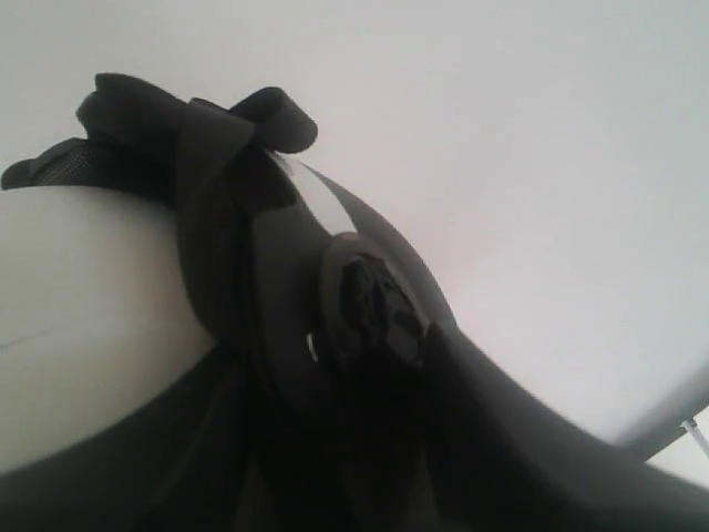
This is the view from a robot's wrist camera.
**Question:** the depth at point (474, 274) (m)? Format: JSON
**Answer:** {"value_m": 0.630}

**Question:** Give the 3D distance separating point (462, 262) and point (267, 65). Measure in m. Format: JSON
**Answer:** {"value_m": 0.299}

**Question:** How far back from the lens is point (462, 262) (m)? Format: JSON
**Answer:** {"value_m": 0.619}

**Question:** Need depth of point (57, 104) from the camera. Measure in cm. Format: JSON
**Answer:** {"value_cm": 49.7}

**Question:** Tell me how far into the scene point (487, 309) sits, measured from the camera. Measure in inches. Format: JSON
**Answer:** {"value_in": 25.8}

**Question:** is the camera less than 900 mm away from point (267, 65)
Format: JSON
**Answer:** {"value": true}

